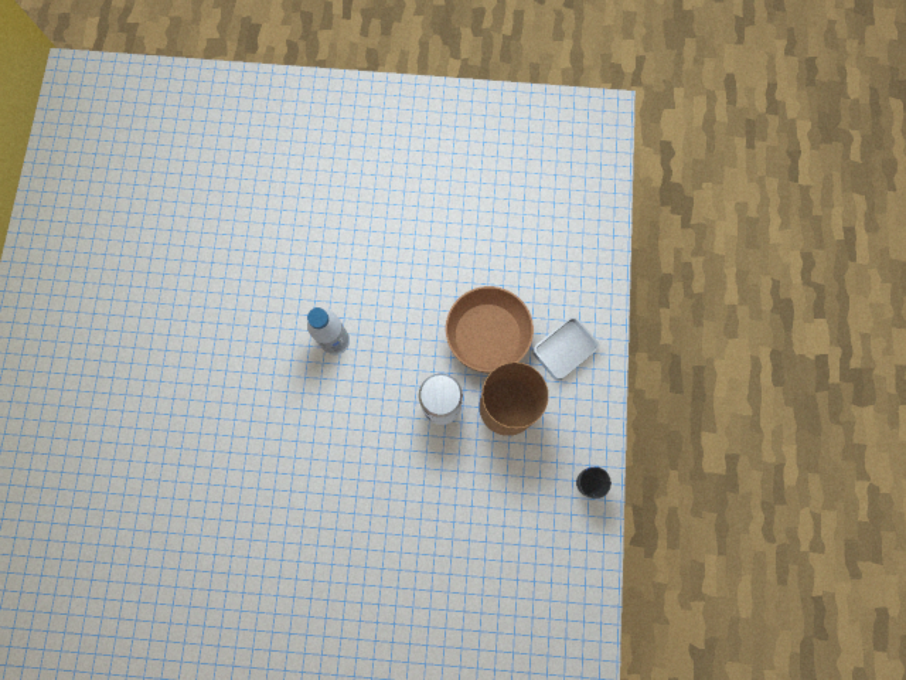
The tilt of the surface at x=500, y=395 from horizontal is 0 degrees.
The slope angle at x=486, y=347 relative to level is 0 degrees.
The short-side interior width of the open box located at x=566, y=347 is 6.4 cm.
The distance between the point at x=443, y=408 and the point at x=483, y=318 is 21.4 cm.
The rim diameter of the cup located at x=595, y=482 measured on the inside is 4.6 cm.
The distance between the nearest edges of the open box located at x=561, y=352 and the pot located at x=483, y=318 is 1.4 cm.
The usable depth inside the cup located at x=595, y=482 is 6.9 cm.
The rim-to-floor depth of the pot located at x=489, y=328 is 5.1 cm.
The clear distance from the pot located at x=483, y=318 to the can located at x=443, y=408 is 3.6 cm.
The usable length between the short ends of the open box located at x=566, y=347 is 8.7 cm.
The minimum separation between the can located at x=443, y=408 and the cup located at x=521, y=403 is 2.8 cm.
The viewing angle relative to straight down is 13 degrees.
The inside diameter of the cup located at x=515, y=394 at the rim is 9.5 cm.
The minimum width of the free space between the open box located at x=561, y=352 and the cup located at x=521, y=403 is 4.3 cm.
